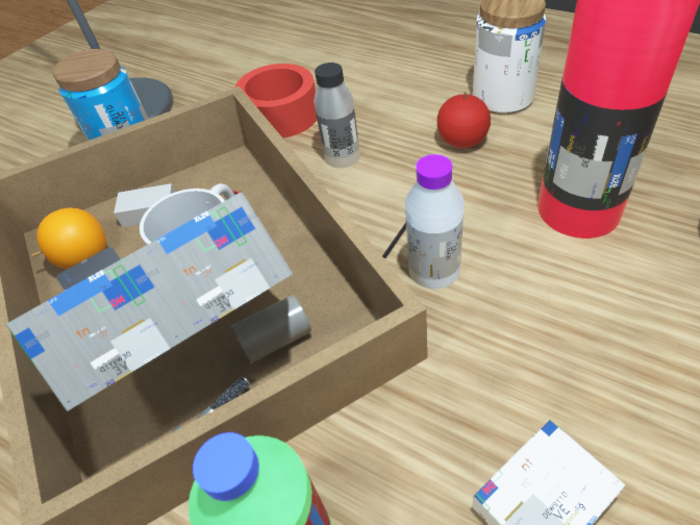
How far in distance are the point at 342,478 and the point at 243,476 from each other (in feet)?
0.551

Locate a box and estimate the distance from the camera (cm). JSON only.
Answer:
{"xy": [548, 484], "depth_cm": 37.3}

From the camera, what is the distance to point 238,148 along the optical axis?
2.330 ft

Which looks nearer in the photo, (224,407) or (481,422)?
(224,407)

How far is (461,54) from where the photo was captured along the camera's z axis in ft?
2.653

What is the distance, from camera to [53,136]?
0.778 m

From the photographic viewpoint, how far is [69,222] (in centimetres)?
55.9

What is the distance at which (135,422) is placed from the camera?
1.555 ft

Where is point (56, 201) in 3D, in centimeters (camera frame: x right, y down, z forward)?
(-32.9, -6.9, 64.3)

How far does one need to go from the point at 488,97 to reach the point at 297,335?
408 mm

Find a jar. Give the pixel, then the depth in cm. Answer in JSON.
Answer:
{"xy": [507, 53], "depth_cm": 63.4}

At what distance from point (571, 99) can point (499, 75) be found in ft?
0.725

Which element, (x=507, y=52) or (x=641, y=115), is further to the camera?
(x=507, y=52)

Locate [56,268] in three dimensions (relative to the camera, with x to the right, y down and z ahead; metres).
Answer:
(-0.310, 0.006, 0.606)

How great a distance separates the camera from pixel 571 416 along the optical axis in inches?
16.89

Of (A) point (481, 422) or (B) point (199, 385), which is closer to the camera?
(A) point (481, 422)

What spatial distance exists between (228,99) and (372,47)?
296 millimetres

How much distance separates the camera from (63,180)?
0.631 m

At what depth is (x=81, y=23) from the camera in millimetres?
703
